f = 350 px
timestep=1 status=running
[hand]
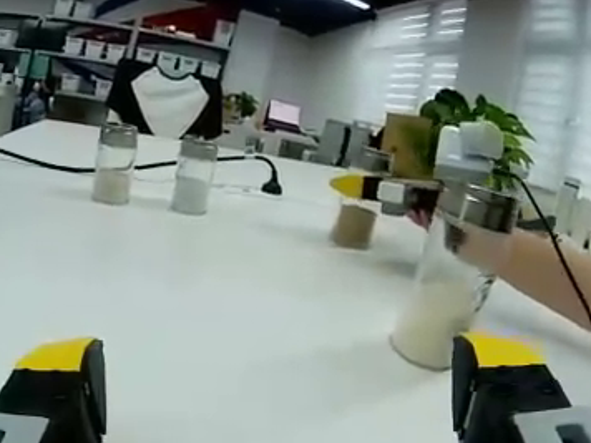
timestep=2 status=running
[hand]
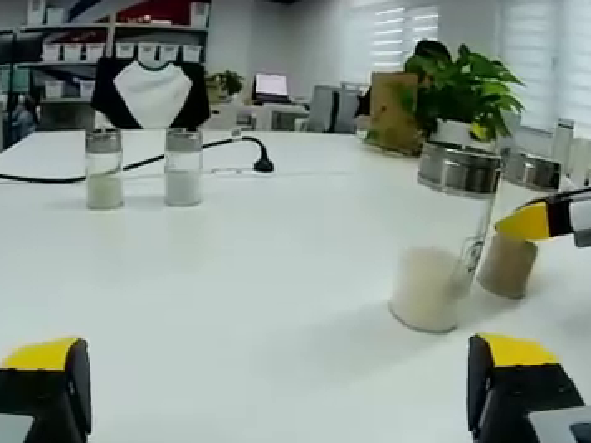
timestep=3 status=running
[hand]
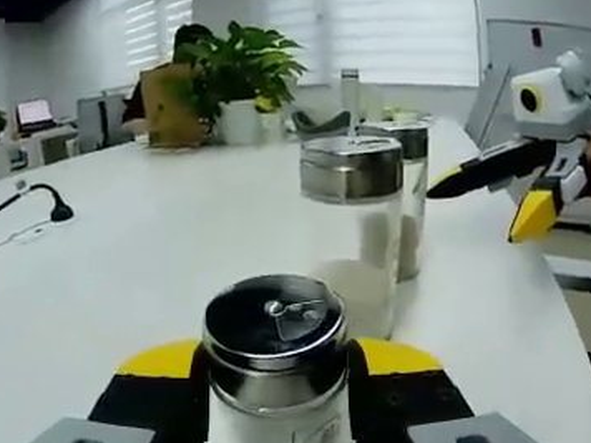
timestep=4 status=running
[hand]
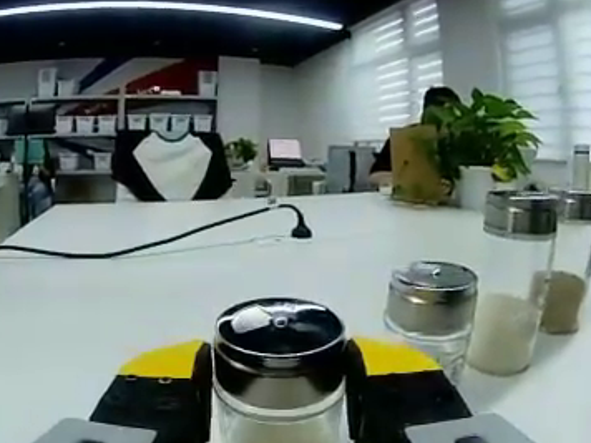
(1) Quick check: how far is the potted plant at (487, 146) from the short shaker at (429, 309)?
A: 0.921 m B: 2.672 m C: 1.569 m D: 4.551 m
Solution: A
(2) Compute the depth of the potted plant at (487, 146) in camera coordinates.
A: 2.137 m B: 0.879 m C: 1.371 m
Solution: B
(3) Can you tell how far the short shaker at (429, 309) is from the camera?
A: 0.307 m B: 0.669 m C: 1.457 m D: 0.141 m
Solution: D
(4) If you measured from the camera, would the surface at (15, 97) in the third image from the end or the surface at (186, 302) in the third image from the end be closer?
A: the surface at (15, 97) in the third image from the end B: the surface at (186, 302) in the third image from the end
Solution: B
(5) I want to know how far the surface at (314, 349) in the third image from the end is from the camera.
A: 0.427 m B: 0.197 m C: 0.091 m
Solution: B
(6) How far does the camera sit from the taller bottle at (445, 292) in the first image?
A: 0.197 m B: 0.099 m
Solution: A
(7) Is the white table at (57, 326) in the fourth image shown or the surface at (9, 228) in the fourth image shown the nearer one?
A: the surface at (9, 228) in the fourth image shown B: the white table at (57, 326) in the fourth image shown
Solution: B
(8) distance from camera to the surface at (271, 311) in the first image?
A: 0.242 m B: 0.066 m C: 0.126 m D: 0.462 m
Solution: A
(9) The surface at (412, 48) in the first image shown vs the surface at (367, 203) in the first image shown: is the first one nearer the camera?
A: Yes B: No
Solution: B
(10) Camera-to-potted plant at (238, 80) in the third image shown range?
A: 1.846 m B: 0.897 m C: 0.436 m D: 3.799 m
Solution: B
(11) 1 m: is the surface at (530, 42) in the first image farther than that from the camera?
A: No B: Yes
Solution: B
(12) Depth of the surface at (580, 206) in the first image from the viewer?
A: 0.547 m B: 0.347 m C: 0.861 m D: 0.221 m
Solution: C
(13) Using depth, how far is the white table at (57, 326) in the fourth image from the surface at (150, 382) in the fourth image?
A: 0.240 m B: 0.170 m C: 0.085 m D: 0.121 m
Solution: A
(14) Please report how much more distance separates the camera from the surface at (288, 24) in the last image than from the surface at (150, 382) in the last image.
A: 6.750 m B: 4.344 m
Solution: B
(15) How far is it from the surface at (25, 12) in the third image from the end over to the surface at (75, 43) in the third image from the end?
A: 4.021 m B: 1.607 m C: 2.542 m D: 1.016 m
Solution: D
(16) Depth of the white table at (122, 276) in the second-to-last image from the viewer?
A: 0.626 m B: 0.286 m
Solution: B
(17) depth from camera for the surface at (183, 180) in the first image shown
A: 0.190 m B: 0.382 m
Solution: B
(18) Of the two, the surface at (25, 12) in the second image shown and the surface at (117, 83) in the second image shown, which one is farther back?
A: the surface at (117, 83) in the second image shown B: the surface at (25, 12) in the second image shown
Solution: B
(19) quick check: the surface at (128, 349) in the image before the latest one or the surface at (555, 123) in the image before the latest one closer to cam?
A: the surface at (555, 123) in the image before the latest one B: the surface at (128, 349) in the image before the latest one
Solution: B
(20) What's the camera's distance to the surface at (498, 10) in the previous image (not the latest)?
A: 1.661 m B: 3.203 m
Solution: A
